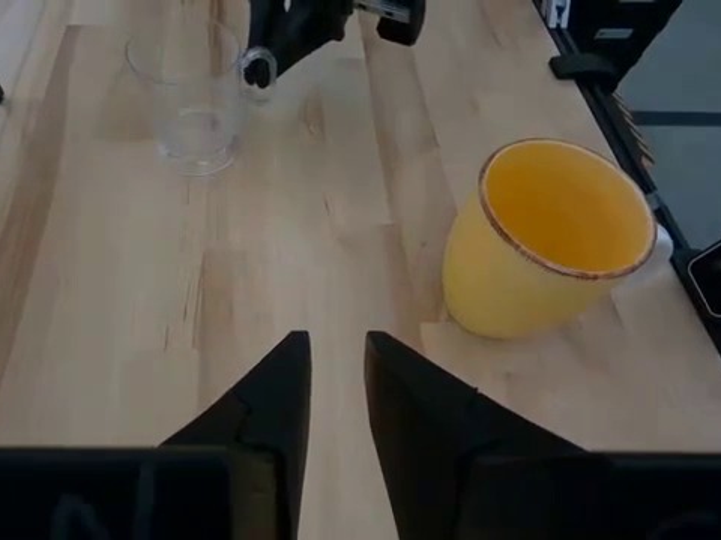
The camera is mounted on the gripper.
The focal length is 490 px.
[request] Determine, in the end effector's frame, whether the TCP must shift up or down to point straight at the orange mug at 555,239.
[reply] down
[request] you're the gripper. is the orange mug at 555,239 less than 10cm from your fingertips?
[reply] no
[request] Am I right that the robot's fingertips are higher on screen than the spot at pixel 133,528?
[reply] yes
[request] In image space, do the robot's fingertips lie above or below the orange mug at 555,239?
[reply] below
